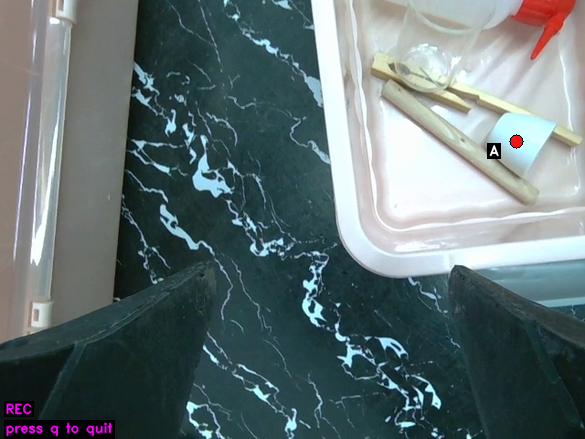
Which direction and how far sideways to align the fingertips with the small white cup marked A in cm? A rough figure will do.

right 14

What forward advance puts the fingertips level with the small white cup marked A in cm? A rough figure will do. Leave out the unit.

15

